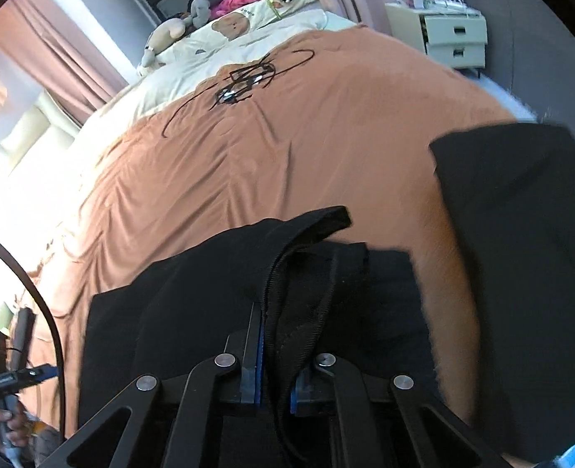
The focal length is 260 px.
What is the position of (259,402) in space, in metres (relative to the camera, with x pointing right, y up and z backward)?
(-0.008, -0.050, -0.067)

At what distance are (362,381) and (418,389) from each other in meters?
0.019

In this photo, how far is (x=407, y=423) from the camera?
0.052 metres

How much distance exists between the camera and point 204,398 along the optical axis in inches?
2.36

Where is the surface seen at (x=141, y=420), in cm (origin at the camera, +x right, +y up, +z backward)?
(-3.8, -4.9, -4.9)

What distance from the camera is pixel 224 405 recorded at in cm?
6.6

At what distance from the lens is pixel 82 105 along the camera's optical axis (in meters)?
1.120

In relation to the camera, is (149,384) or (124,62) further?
(124,62)

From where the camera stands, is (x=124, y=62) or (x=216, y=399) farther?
(x=124, y=62)

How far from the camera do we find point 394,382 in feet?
0.229

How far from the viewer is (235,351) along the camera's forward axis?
8.8cm

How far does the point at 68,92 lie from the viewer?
101.6 centimetres

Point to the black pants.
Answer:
(276, 280)

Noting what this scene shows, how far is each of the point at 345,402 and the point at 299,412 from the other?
0.052 feet

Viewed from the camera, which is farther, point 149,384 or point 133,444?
point 149,384

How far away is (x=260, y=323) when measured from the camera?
0.102 m

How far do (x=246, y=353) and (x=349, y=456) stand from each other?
0.053m

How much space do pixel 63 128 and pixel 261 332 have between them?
1939 mm
